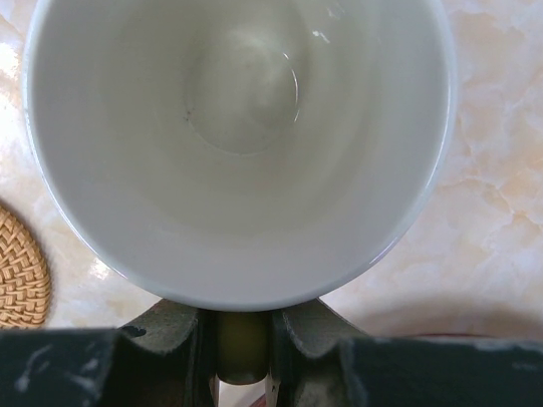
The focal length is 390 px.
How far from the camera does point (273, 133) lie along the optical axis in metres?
0.162

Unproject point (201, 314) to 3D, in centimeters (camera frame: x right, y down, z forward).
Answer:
(-1.5, 2.4, 8.4)

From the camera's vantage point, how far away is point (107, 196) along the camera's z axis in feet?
0.279

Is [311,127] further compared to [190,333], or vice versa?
[311,127]

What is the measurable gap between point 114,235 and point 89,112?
0.029 meters

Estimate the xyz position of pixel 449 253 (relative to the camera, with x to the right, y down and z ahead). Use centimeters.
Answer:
(9.1, 2.5, 20.4)

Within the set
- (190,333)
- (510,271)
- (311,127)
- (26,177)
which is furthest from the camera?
(510,271)

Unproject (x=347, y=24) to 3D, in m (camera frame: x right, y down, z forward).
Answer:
(0.020, -0.047, 0.103)

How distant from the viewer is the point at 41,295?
7.59 inches

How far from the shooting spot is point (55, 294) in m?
0.198

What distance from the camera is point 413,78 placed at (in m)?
0.085

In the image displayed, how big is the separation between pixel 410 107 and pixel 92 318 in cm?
19.0

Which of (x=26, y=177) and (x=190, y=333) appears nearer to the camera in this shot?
(x=190, y=333)

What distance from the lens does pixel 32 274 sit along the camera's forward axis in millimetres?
190

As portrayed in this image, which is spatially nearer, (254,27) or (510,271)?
(254,27)

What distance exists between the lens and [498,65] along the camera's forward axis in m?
0.179

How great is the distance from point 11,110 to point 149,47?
0.105 metres

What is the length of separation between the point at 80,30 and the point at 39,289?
158mm

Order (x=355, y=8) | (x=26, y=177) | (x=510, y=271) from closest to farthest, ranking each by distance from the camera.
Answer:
1. (x=355, y=8)
2. (x=26, y=177)
3. (x=510, y=271)

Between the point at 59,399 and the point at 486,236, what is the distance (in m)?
0.214

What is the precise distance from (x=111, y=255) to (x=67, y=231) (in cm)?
13.2

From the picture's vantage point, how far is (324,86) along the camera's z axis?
130 millimetres

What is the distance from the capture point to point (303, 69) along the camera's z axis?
0.477 feet
